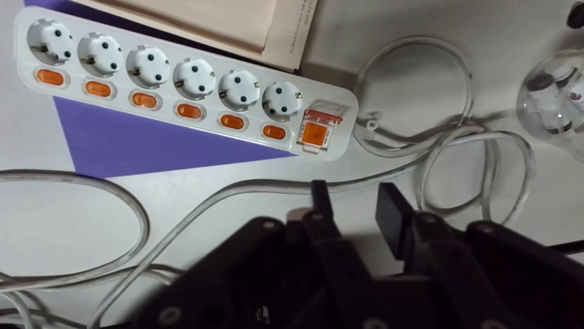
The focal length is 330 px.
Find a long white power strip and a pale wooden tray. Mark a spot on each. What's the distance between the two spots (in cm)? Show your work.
Long white power strip: at (168, 106), depth ≈ 32.0 cm
Pale wooden tray: at (292, 36), depth ≈ 31.5 cm
Gap across the image ≈ 13.5 cm
Depth gap = 32.0 - 31.5 = 0.5 cm
Straight-line distance = √(gap across the image² + depth gap²) = √(13.5² + 0.5²) = 13.5 cm
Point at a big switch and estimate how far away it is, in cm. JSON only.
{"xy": [314, 134], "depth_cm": 33.4}
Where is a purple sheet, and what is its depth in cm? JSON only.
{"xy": [137, 137], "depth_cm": 36.3}
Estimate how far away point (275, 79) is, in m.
0.32
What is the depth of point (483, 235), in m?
0.12
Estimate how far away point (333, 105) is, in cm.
32.8
